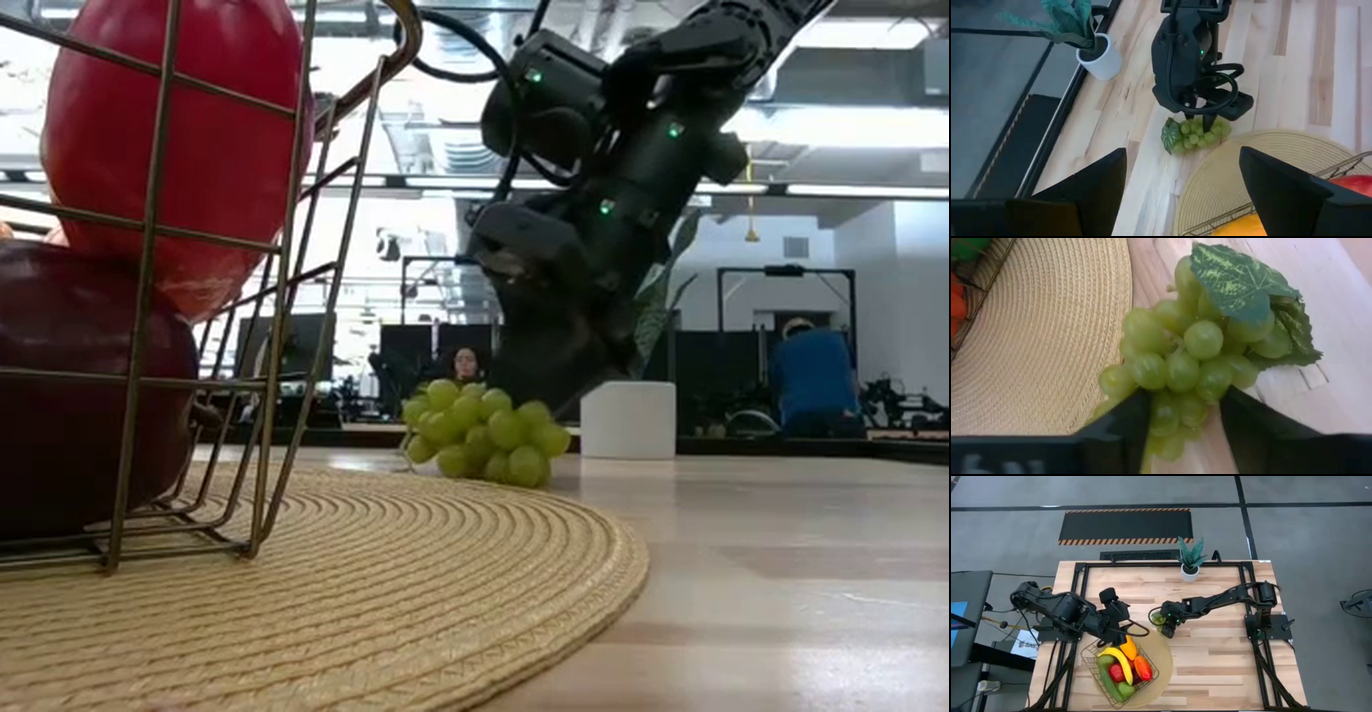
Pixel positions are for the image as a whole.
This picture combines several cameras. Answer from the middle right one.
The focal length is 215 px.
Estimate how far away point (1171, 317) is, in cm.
10.4
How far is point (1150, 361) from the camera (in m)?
0.095
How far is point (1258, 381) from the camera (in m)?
0.125
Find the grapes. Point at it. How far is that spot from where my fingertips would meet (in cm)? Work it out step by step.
Where the fingertips would meet: at (1184, 393), depth ≈ 10.9 cm
Grapes: at (1194, 362), depth ≈ 9.7 cm
Ahead = object depth − fingertip depth = 9.7 − 10.9 = -1.2 cm
Right of the fingertips ≈ 0.3 cm
Down from the fingertips ≈ -1.6 cm
Straight-line distance = √(ahead² + right² + down²) = √((-1.2)² + 0.3² + (-1.6)²) = 2.0 cm
